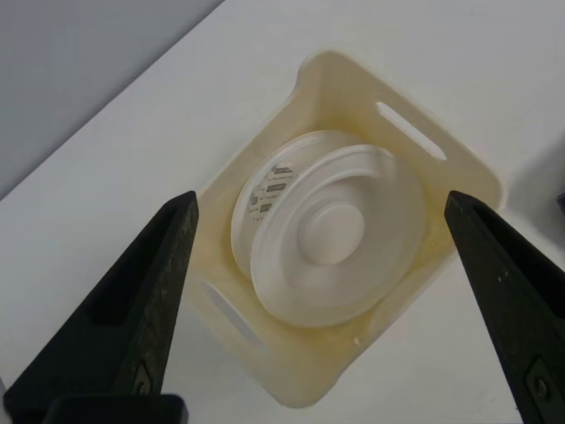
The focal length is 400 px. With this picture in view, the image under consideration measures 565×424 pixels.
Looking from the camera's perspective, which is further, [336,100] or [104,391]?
[336,100]

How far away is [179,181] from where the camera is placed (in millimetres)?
316

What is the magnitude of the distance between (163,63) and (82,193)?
0.128 meters

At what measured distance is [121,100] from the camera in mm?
343

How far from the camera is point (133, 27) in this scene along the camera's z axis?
1.008 ft

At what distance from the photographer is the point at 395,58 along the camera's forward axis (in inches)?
11.41

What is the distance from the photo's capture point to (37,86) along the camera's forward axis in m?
0.296

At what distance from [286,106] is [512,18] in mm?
199

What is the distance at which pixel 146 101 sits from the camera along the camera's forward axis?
0.337 m

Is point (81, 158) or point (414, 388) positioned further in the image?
point (81, 158)

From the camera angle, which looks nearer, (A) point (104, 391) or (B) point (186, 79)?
(A) point (104, 391)

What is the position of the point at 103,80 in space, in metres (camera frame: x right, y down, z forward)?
(-0.146, -0.107, 0.330)

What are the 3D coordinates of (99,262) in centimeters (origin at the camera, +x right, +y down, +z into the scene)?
(-14.5, 4.0, 32.1)

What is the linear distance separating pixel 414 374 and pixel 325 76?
189 millimetres

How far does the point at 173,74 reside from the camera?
0.336 m

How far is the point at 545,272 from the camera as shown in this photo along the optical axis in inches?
3.55

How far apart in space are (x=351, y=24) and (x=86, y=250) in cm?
27.4
